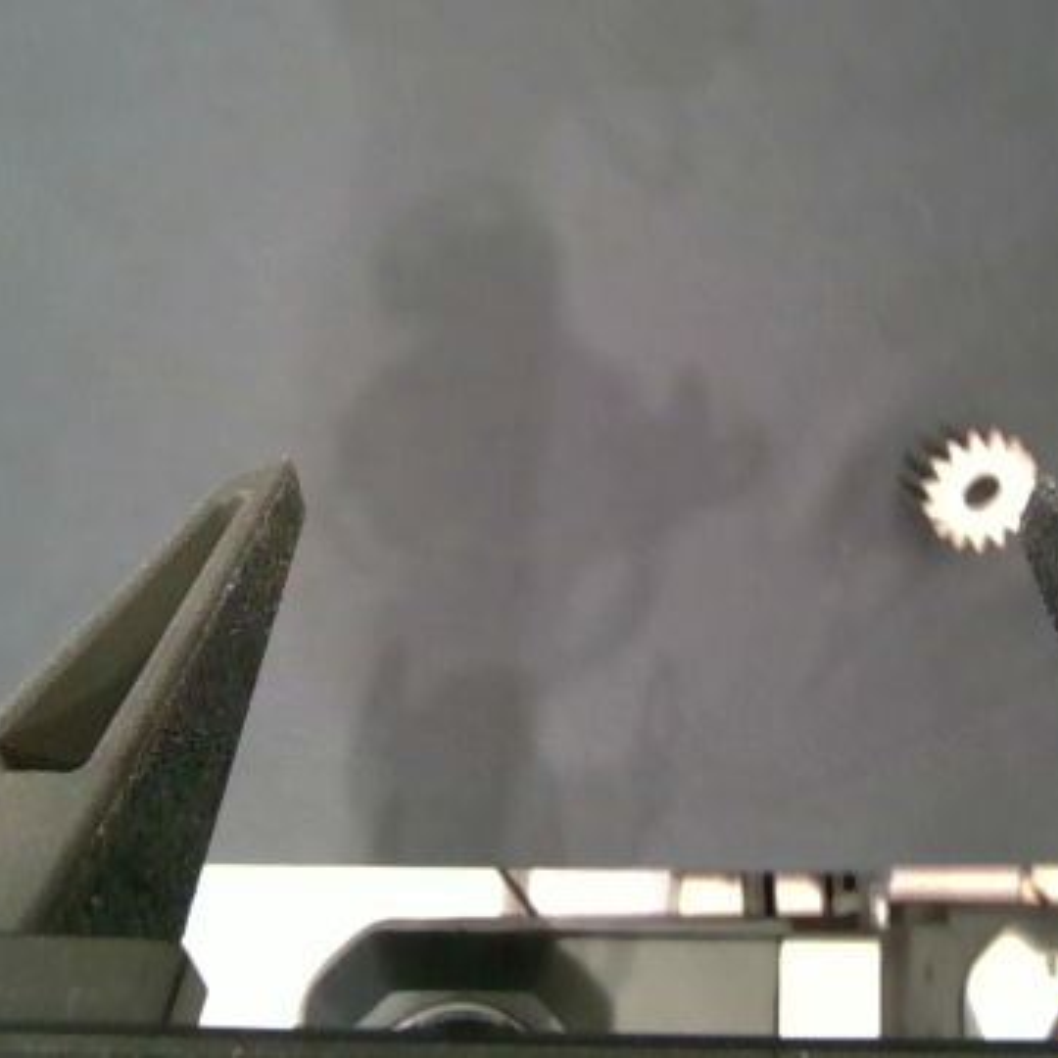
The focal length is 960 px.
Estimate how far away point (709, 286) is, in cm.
33.9
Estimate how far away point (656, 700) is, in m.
0.385
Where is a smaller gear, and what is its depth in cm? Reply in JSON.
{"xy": [974, 486], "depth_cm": 35.0}
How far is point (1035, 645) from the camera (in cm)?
39.0
